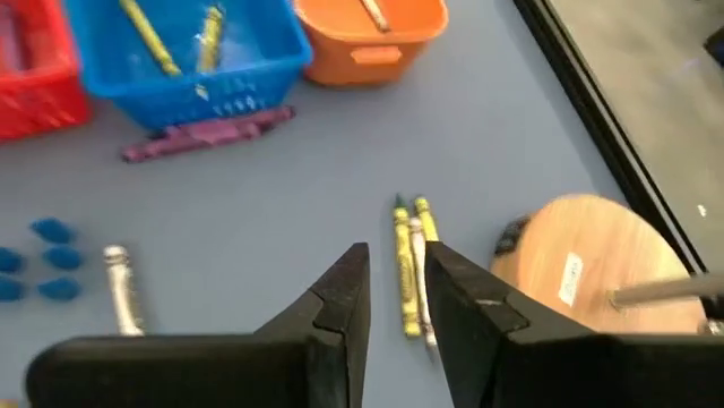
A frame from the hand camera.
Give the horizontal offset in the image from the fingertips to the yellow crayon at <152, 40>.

left: 14.9 centimeters

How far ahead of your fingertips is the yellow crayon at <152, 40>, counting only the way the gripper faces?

about 16.6 centimeters

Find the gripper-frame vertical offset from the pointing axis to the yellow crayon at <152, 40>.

up: 7.2 centimeters

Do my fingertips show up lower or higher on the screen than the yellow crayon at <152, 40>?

lower

